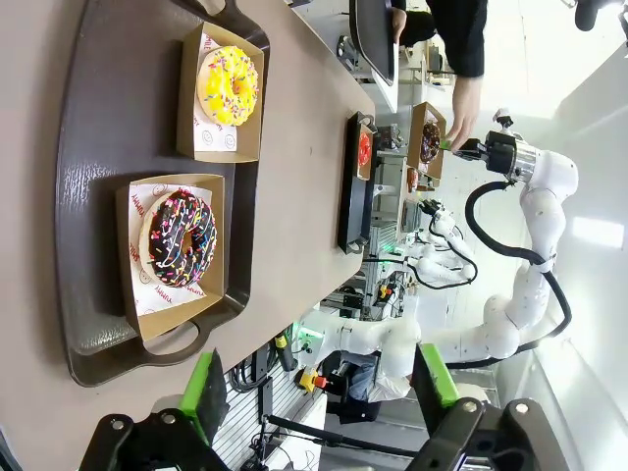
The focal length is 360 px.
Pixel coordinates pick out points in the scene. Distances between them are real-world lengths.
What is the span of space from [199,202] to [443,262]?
2630mm

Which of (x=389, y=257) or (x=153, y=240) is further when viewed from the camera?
(x=389, y=257)

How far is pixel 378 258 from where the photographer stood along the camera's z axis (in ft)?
8.339

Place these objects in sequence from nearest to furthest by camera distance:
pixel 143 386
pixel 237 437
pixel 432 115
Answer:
pixel 143 386 < pixel 432 115 < pixel 237 437

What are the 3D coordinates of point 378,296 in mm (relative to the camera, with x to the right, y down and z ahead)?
(507, 439, 2706)

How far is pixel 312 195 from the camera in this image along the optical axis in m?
0.732

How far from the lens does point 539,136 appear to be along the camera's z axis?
3786 mm

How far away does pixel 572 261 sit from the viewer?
113.91 inches

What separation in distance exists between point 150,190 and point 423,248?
2.719m

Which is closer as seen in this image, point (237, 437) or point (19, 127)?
point (19, 127)

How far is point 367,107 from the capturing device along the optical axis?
108.9 centimetres

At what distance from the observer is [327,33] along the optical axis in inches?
121.22

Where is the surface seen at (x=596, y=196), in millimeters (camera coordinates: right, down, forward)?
(2622, -403, 2531)

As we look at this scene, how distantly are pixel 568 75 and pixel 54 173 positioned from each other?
16.368 ft

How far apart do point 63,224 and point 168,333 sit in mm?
176

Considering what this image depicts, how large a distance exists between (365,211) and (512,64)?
416.6 cm

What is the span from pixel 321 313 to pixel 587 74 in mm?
4418

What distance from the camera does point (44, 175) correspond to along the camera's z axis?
0.215 metres

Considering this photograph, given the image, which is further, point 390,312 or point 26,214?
point 390,312

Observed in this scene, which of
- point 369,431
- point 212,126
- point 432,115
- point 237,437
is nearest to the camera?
point 212,126

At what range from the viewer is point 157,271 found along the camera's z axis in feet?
0.990

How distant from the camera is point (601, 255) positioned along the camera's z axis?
7.734 ft

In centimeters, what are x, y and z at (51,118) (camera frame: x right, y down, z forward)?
(-20.2, -9.4, 21.0)
